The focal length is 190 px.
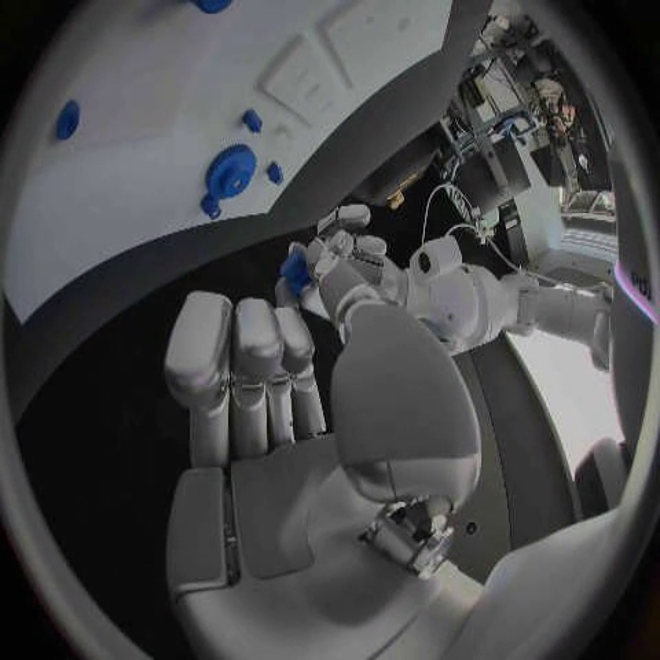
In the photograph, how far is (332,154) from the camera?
0.300 metres

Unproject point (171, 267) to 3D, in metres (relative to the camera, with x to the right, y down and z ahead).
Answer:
(-0.240, -0.079, 0.224)

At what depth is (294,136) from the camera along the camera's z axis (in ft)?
0.619

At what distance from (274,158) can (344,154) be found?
206mm

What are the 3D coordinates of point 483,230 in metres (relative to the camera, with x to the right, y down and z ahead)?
(1.611, -0.819, 1.366)

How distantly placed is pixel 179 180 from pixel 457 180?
4.708ft

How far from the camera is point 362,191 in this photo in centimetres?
114.9

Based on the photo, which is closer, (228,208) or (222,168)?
(222,168)

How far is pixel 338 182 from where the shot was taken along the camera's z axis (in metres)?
0.465

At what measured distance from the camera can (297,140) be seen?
0.200m

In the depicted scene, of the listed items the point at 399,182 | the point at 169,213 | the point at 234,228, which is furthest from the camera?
the point at 399,182

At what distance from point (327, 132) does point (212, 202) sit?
0.191 m

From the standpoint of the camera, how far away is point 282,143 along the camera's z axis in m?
0.187

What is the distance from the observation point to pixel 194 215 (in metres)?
0.177

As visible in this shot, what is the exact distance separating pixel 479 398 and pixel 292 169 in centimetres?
211.1

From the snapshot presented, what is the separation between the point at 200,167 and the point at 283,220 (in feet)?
1.094

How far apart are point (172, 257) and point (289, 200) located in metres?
0.255

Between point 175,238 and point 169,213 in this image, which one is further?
point 175,238

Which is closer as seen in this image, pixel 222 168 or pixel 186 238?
pixel 222 168

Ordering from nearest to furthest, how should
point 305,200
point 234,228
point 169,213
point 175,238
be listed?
1. point 169,213
2. point 175,238
3. point 234,228
4. point 305,200

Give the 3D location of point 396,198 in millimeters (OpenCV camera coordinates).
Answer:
(811, -1194, 1799)

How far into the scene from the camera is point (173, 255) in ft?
0.689

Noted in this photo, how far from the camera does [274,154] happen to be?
196mm
